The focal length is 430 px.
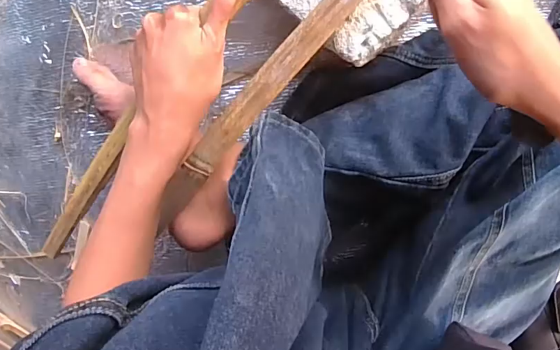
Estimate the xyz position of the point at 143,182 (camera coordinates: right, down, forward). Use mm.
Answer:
(-106, 9, 324)

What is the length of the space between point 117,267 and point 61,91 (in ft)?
0.761

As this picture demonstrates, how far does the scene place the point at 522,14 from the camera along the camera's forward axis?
19.4 centimetres

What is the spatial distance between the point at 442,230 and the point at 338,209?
0.116 m

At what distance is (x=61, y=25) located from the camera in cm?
41.6

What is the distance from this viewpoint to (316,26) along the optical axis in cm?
33.4

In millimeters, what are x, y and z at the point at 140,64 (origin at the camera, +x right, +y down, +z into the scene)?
(-115, -85, 328)

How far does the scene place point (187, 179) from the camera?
39.4 cm

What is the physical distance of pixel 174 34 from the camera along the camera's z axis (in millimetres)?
316

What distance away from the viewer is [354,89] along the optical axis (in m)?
0.409

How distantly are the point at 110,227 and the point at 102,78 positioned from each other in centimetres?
16.3

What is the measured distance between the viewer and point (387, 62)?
392mm

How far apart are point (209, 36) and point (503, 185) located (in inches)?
11.91

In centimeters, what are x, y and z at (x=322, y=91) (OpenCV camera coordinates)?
(4.2, -8.3, 41.9)

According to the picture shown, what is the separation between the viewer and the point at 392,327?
358 millimetres

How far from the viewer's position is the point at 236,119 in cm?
36.8
